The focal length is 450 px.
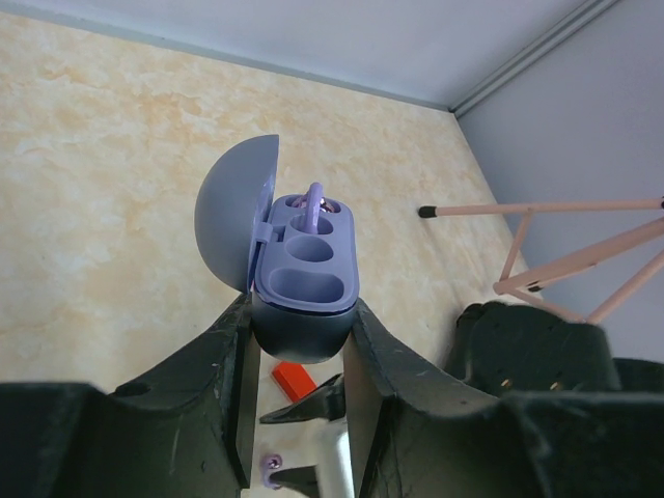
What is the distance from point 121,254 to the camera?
0.38m

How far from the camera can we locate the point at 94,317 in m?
0.35

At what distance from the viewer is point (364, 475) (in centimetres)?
7.9

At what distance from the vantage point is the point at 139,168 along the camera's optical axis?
429mm

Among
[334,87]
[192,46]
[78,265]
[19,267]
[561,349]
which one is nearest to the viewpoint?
[561,349]

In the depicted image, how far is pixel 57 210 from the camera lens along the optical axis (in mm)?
361

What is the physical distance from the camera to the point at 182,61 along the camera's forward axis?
52.6 centimetres

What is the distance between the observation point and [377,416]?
67 millimetres

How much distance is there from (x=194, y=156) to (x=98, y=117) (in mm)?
102

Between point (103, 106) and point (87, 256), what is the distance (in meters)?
0.17

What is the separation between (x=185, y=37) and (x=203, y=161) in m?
0.19

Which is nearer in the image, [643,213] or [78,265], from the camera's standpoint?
[78,265]

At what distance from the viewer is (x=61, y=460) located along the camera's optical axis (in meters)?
0.03

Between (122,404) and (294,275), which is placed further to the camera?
(294,275)

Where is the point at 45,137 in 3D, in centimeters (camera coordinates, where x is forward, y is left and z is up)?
(37.9, 25.6, 9.9)

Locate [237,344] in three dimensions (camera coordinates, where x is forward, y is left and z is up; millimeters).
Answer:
(99, 21, -22)

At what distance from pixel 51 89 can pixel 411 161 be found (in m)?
0.55
